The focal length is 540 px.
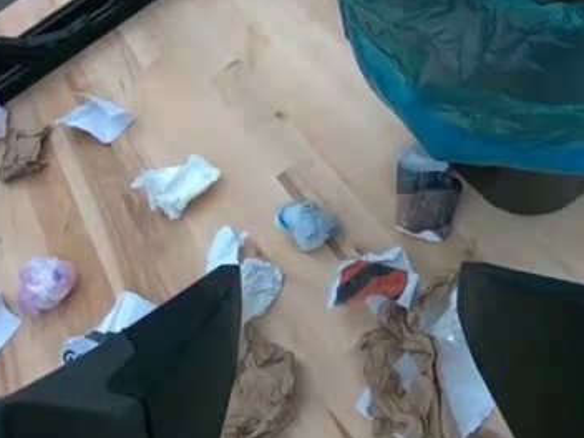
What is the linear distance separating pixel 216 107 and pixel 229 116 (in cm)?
2.3

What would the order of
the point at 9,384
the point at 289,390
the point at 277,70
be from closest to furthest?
the point at 289,390
the point at 9,384
the point at 277,70

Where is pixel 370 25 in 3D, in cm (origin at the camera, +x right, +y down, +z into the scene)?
(4.1, -10.1, 27.5)

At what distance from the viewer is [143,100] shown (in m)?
0.587

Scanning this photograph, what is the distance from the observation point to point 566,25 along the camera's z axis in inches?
7.57

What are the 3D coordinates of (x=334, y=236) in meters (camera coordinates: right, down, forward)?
(0.035, 0.014, 0.445)

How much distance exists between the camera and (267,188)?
486 millimetres

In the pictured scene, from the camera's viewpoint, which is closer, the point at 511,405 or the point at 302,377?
the point at 511,405

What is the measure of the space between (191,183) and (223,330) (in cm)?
41.9

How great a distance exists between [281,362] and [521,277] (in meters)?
0.319

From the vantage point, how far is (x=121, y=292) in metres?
0.452

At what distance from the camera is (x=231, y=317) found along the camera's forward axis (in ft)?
0.313

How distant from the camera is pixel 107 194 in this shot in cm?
54.0

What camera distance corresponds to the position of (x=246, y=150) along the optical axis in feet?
1.683

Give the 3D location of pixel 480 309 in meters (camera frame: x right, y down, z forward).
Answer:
(0.034, 0.016, 0.098)

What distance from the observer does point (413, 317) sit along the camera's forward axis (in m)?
0.372

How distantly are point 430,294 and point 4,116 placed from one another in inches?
20.78

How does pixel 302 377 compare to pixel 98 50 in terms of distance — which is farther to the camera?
pixel 98 50

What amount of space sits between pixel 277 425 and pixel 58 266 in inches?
9.74

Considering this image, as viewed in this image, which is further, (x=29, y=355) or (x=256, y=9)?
(x=256, y=9)

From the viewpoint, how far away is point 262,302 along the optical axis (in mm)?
426

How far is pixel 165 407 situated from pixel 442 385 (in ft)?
1.055

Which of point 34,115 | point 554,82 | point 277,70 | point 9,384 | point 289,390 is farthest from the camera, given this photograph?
point 34,115
